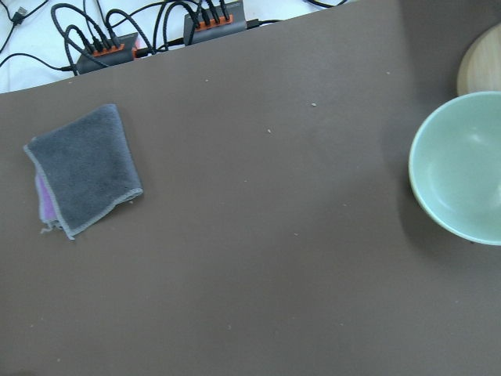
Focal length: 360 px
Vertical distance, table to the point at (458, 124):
2.7 cm.
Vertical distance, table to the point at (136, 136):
0.0 cm.
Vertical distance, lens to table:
38.7 cm.
